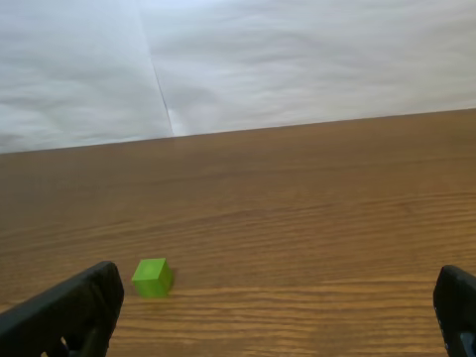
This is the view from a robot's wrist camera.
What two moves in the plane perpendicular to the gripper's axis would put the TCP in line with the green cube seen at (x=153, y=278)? 12.2 centimeters to the left / 15.6 centimeters down.
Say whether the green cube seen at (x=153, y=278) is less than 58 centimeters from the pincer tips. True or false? True.
